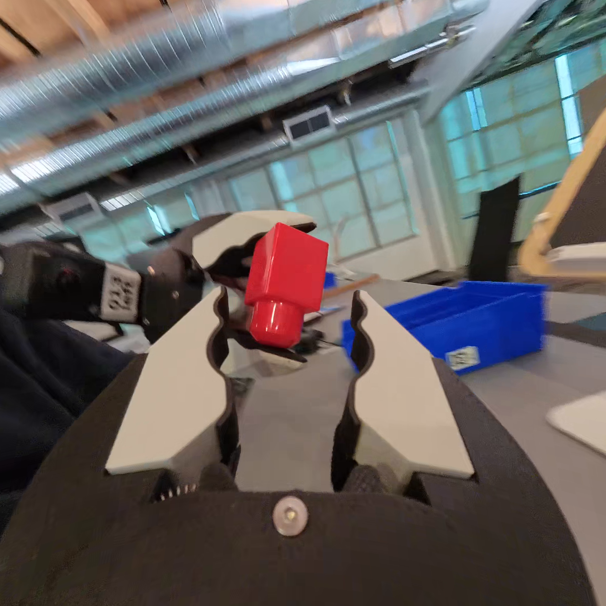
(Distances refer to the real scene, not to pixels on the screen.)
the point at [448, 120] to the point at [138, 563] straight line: 245 in
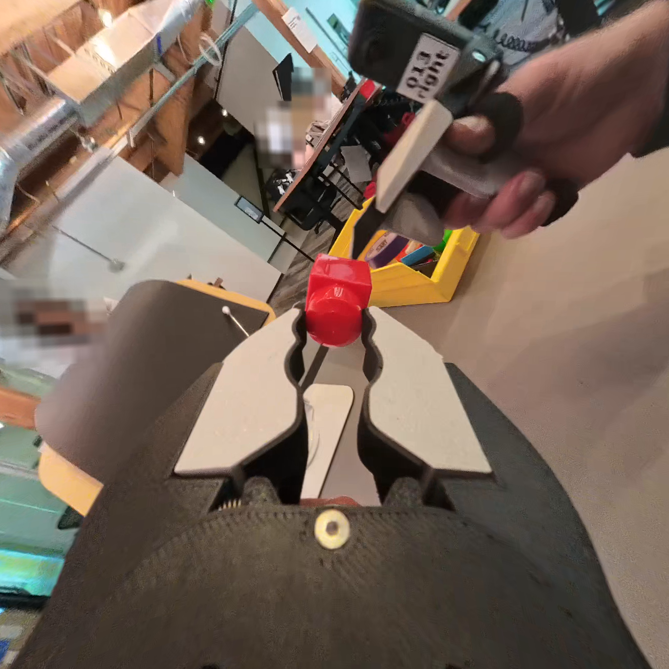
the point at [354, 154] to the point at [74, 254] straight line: 150 in
